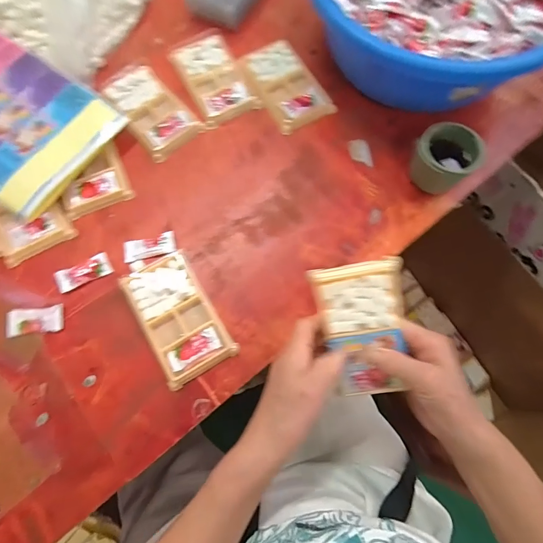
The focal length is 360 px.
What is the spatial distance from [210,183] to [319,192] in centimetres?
14.0

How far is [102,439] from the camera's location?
0.367 m

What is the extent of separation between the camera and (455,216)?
0.752 meters

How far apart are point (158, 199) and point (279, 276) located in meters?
0.183

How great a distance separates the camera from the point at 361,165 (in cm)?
46.6

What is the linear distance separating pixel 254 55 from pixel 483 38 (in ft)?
0.935

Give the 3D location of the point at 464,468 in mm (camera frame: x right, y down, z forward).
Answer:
(174, 177, 324)

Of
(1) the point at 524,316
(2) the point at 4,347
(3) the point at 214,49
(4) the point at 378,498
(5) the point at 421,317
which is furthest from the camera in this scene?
(5) the point at 421,317

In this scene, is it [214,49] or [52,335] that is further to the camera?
[214,49]

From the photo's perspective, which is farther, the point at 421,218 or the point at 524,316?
the point at 524,316

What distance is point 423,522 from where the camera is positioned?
37.0 centimetres

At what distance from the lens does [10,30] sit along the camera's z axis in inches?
20.01

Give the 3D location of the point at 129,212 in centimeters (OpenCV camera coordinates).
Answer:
(-17.7, -7.4, 44.9)

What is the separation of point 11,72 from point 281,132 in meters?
0.358

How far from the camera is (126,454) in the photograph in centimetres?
36.2

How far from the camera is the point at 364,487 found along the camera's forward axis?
1.215 feet

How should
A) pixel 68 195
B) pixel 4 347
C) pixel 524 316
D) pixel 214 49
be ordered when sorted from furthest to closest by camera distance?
pixel 524 316
pixel 214 49
pixel 68 195
pixel 4 347

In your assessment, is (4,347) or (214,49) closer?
(4,347)

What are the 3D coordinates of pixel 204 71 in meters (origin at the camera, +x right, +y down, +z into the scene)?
(-0.092, -0.275, 0.496)

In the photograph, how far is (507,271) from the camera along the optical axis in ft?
2.375

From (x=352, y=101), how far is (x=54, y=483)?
0.567 meters

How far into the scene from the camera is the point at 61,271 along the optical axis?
1.370 ft

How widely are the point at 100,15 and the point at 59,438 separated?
1.815 ft
